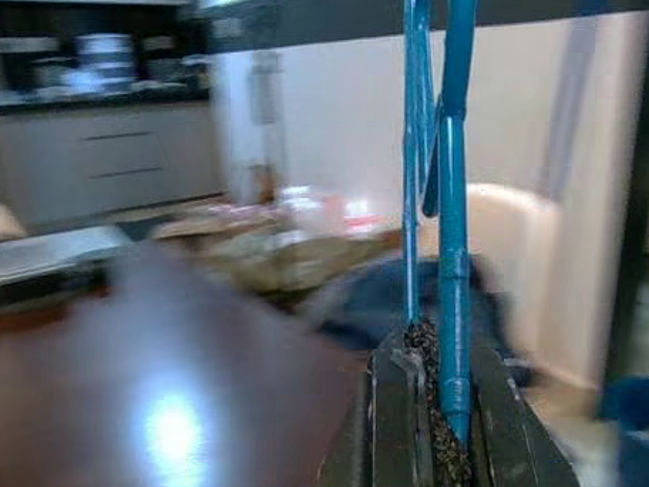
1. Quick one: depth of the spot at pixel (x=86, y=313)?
78.2 centimeters.
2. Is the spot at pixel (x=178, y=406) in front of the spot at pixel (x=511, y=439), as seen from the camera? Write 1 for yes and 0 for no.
0
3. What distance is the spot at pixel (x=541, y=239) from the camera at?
86.6 centimeters.
